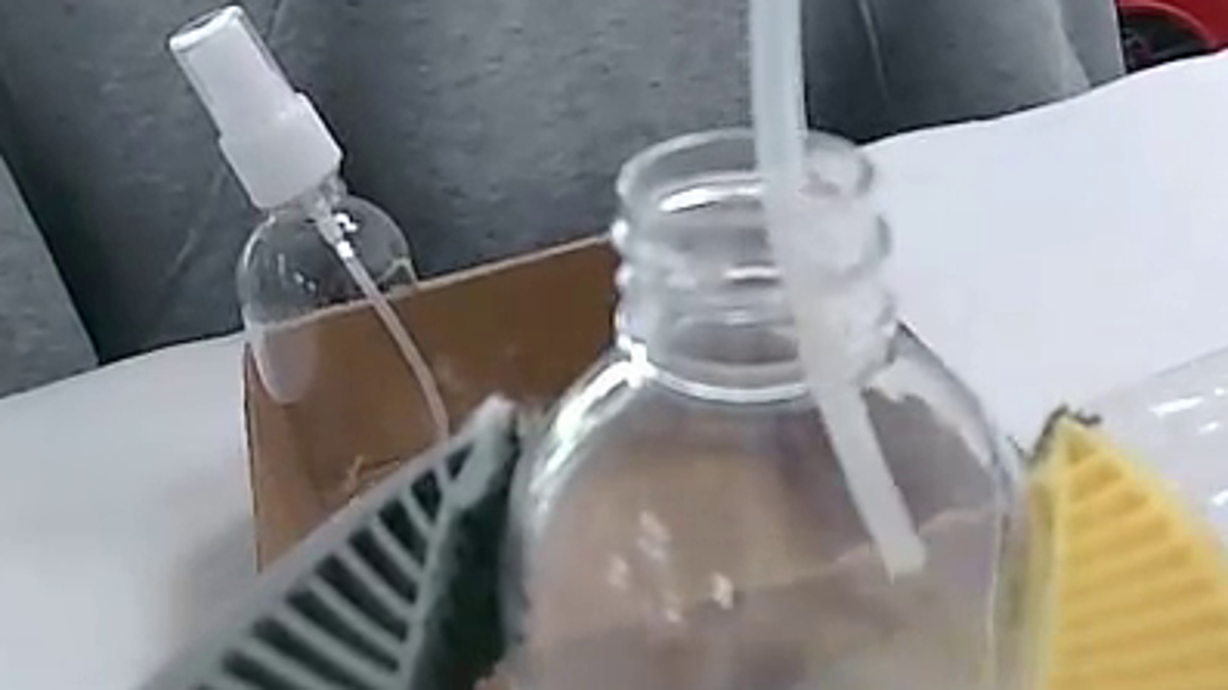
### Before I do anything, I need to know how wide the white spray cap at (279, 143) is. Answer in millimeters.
19 millimeters

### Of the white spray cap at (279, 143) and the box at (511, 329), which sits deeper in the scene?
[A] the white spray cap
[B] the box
[B] the box

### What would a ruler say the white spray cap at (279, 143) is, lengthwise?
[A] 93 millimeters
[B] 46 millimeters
[B] 46 millimeters

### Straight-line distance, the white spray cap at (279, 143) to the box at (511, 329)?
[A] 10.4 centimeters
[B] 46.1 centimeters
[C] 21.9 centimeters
[A] 10.4 centimeters

